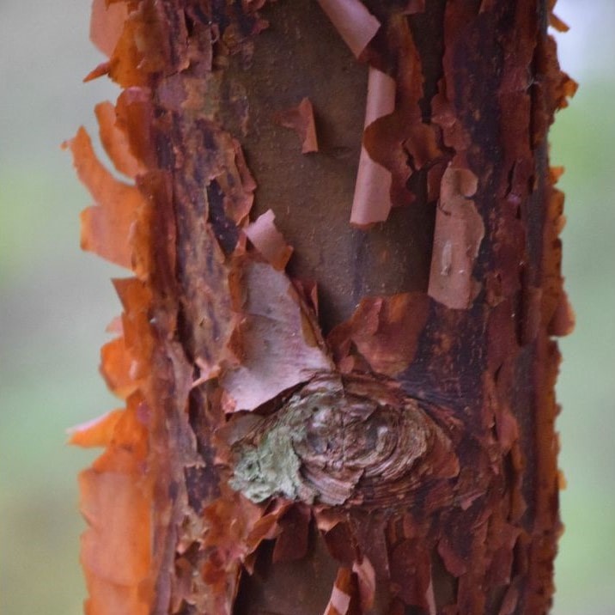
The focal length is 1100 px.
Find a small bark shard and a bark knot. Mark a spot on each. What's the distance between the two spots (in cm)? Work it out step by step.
Small bark shard: pixel (369, 169), depth ≈ 25.4 cm
Bark knot: pixel (342, 446), depth ≈ 25.8 cm
Gap in the image plane ≈ 6.4 cm
Depth gap = 25.8 − 25.4 = 0.4 cm
Straight-line distance = √(gap in the image plane² + depth gap²) = √(6.4² + 0.4²) = 6.4 cm
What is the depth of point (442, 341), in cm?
26.4
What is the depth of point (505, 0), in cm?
25.8
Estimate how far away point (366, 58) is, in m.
0.249
